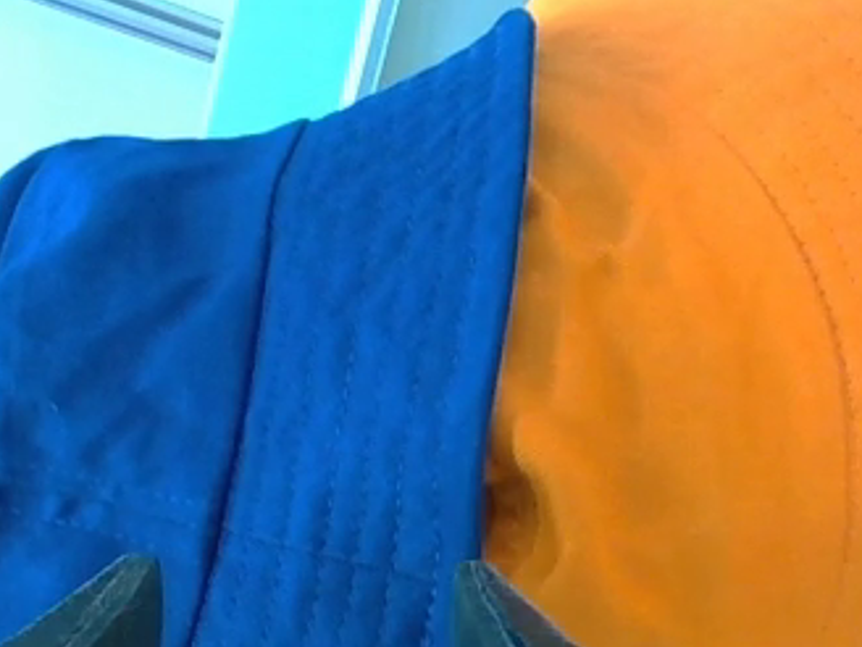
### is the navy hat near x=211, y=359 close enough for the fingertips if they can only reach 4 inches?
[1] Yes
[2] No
1

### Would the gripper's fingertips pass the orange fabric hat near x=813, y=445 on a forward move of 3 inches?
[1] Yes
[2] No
1

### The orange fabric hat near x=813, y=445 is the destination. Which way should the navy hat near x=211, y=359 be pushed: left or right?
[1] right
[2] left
1

